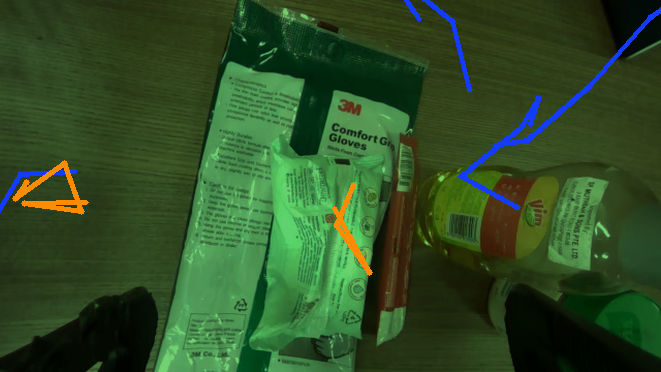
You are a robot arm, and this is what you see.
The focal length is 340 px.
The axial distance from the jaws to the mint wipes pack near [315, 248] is 88 millimetres.
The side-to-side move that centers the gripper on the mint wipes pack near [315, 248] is 9 millimetres left.
